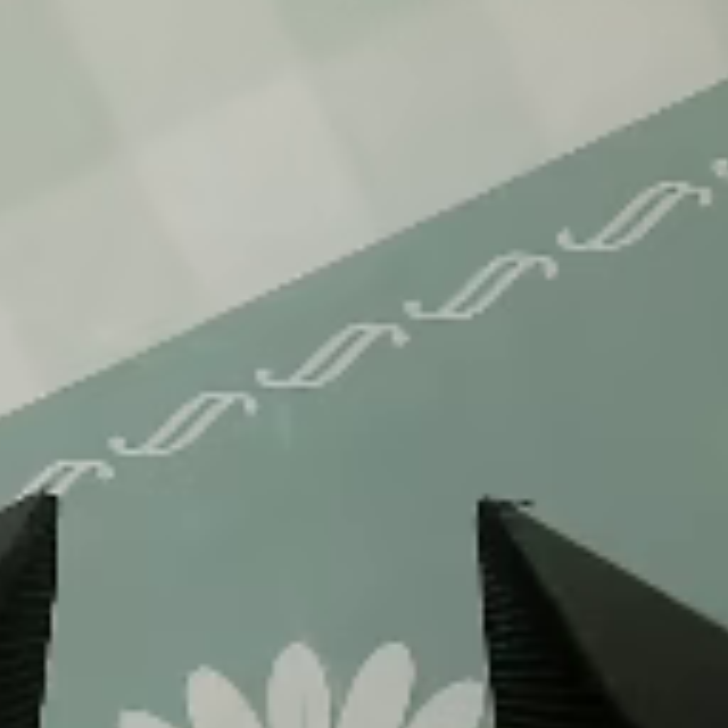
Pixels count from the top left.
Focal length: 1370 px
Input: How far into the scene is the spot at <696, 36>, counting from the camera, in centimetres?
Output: 28.5 centimetres
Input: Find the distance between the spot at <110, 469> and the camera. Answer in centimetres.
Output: 29.7 centimetres
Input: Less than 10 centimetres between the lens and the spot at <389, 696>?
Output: no
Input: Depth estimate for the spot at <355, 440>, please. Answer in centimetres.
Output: 30.0 centimetres
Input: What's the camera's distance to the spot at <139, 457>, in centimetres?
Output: 29.7 centimetres
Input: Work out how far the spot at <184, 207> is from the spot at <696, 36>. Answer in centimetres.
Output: 11.2 centimetres
